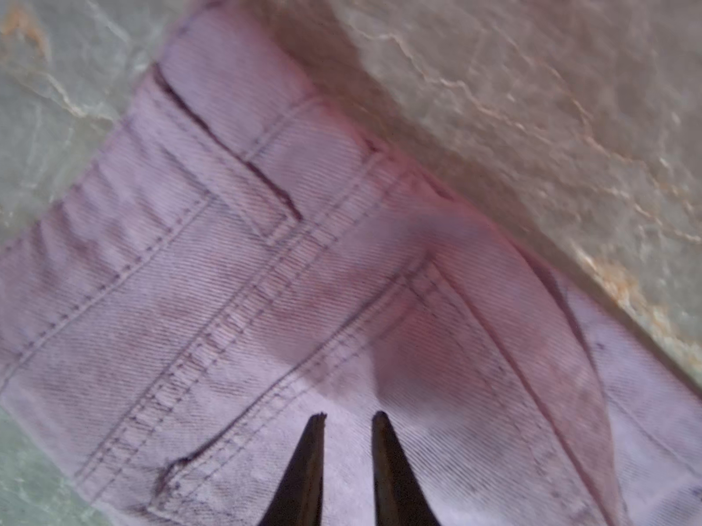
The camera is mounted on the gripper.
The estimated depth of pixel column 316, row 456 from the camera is 7.6 centimetres.
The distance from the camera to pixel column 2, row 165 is 11.9 centimetres.
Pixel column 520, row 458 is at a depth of 8.7 centimetres.
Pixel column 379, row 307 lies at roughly 9.2 centimetres from the camera.
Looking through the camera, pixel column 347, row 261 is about 9.2 centimetres away.
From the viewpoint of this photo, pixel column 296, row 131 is 8.6 centimetres away.
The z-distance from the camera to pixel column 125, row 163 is 8.9 centimetres.
